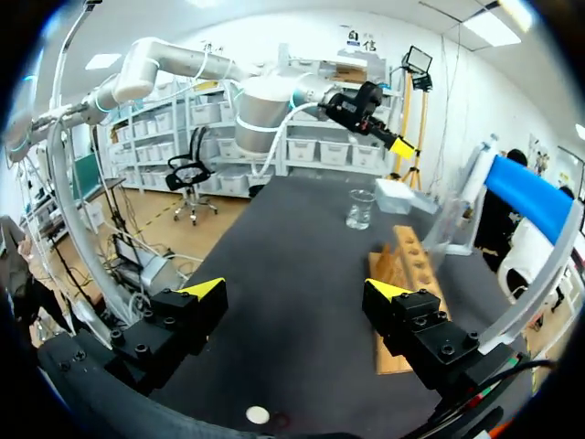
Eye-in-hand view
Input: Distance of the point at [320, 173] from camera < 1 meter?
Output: nope
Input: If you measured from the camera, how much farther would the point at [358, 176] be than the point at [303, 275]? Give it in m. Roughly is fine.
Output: ~1.8 meters
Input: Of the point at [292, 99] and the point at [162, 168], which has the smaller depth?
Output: the point at [292, 99]
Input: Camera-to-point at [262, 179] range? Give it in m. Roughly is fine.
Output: ~2.1 meters
